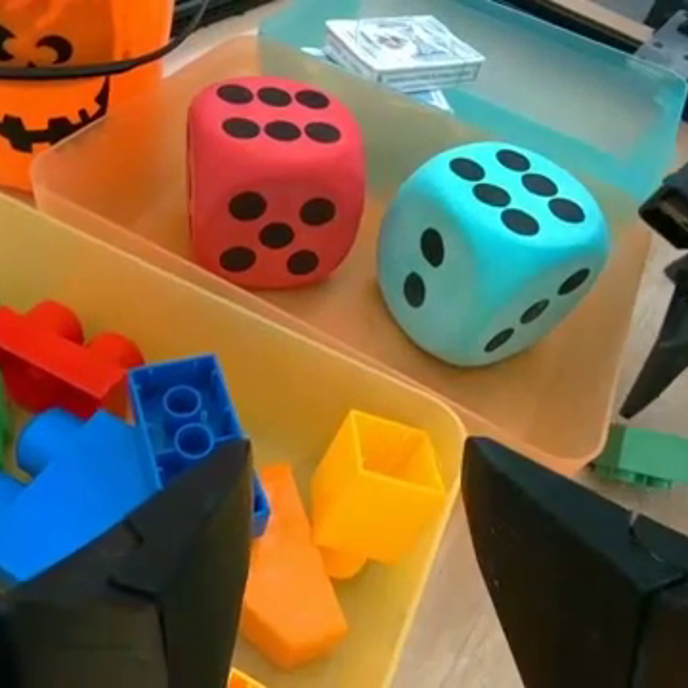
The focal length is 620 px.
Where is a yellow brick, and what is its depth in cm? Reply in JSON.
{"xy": [377, 490], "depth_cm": 19.7}
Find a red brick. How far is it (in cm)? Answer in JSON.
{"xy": [54, 352], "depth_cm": 24.3}
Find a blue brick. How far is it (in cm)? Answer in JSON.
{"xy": [190, 425], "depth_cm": 21.0}
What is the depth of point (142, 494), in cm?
21.2
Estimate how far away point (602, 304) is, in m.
0.310
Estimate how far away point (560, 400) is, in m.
0.298
